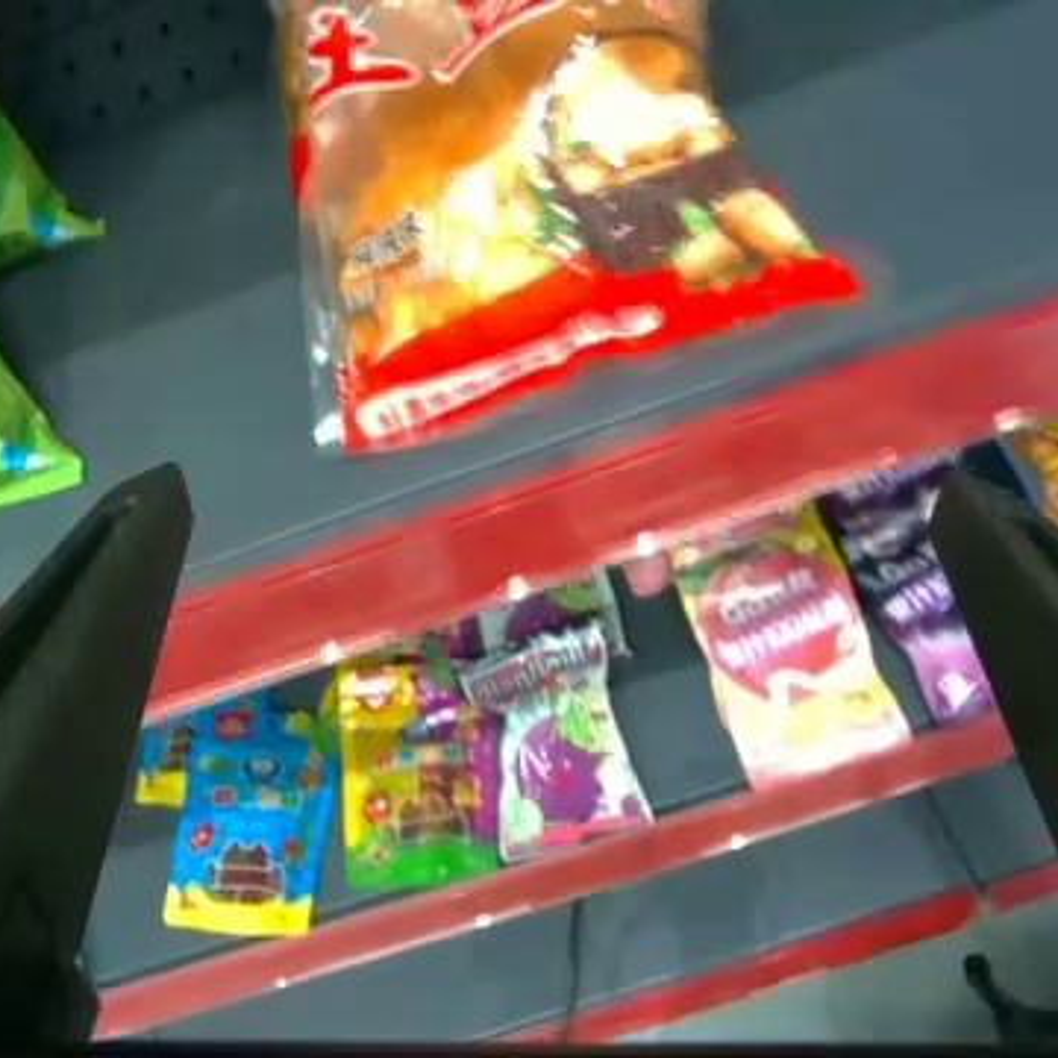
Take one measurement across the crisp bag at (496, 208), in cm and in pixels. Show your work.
Actual size ~ 15.4 cm
Opposite edges: (303, 228), (768, 182)
Size in pixels = sqrt((768 - 303)**2 + (228 - 182)**2) = 467 px
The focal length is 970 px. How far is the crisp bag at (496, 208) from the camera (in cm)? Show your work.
Depth = focal length * actual size / size in pixels = 970 * 15.4 / 467 = 32.0 cm
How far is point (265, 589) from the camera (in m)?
0.316
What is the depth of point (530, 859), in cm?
65.0
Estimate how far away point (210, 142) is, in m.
0.458
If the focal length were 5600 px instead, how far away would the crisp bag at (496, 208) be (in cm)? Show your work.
Depth = focal length * actual size / size in pixels = 5600 * 15.4 / 467 = 184.7 cm
